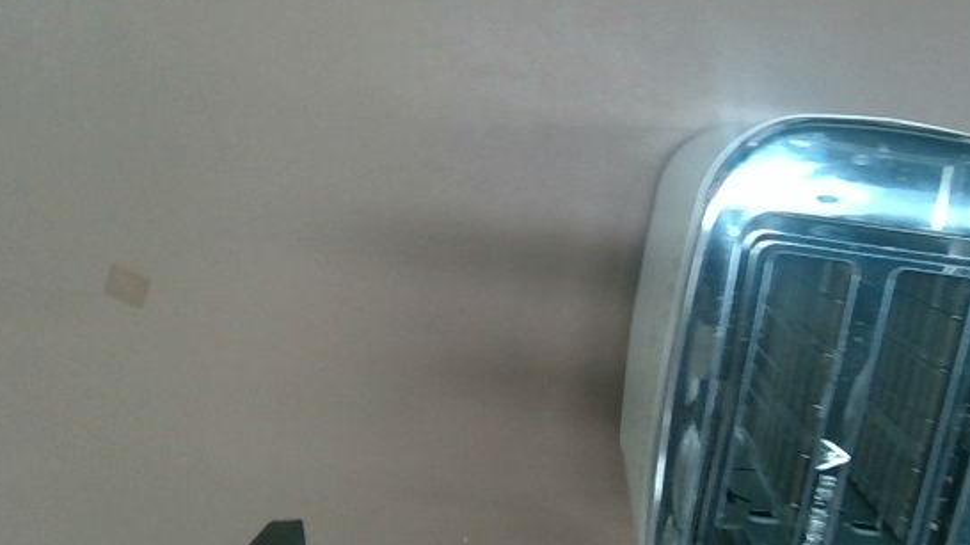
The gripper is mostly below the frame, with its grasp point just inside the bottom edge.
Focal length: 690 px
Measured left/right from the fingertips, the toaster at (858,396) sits 0.141 meters to the right.
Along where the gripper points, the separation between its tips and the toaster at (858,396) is 0.133 meters.
